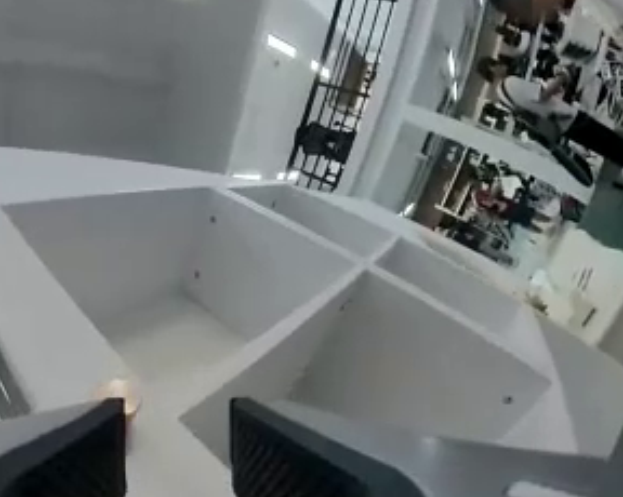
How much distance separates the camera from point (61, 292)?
17.6 cm

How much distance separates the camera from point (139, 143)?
472.5 cm

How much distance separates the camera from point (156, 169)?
153.1 cm

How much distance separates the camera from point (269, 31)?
506.4 cm

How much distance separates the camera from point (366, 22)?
442.0 cm

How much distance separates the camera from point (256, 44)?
521.1 cm

